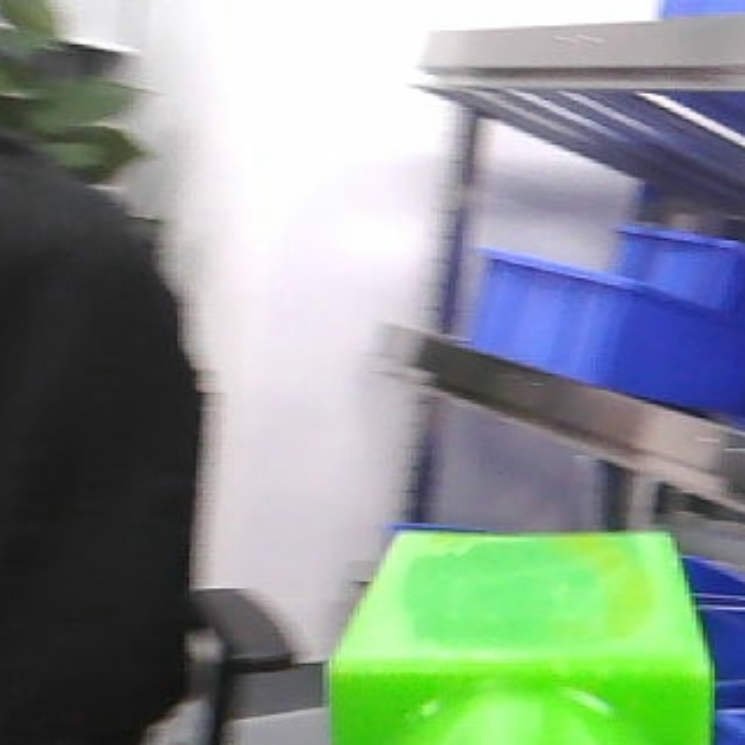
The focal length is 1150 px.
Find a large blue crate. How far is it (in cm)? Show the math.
Position in the image: (613, 332)
Edge pixels: (608, 386), (634, 282)
Size in the image = √((634 - 608)² + (386 - 282)²) = 107 px
Actual size ≈ 16.4 cm
Depth = focal length · actual size / size in the image = 1150 · 16.4 / 107 = 176.3 cm
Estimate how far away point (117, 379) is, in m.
1.36
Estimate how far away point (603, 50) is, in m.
1.70
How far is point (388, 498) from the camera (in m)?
2.37
